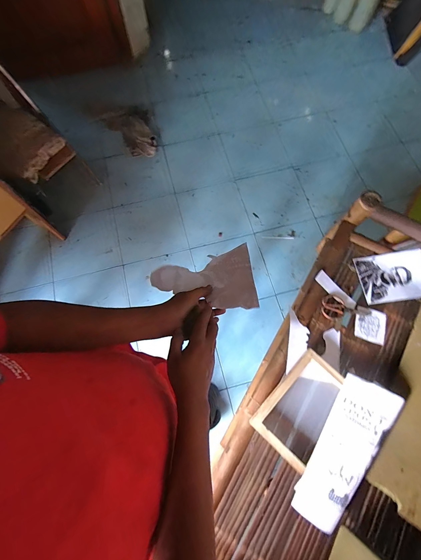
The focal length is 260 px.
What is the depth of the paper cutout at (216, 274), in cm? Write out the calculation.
Endpoints: (151, 285), (251, 265)
True size ≈ 20.2 cm
Apparent size = √((251 − 151)² + (285 − 265)²) = 102 px
Distance = focal length × true size / apparent size = 260 × 20.2 / 102 = 51.5 cm
